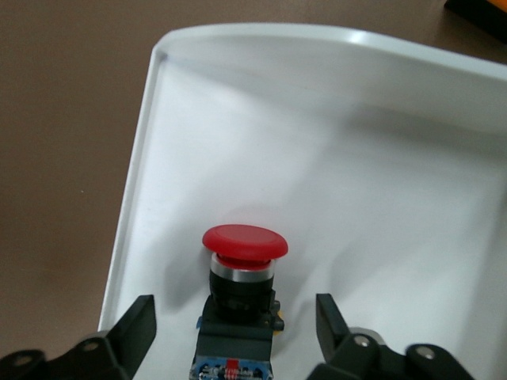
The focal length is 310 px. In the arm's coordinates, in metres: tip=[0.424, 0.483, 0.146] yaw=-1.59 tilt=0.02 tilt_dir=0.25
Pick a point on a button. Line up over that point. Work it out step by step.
Button: at (243, 272)
Where the gripper would land: (235, 302)
Error right in the picture: about 0.006 m
Error up in the picture: about 0.027 m
Picture right, in the arm's axes = (cos(yaw), sin(yaw)) = (cos(-1.59), sin(-1.59)) = (-0.019, -1.000)
Picture up, in the arm's axes = (-sin(yaw), cos(yaw)) = (1.000, -0.019)
Move = error right * picture right + error up * picture up = 0.006 * (-0.019, -1.000) + 0.027 * (1.000, -0.019) = (0.027, -0.007) m
New position = tip + move = (0.424, 0.483) + (0.027, -0.007) = (0.451, 0.476) m
Length of the move = sqrt(0.027^2 + (-0.007)^2) = 0.028 m
Lined up before the move (within 0.02 m)? 0.028 >= 0.02, so no
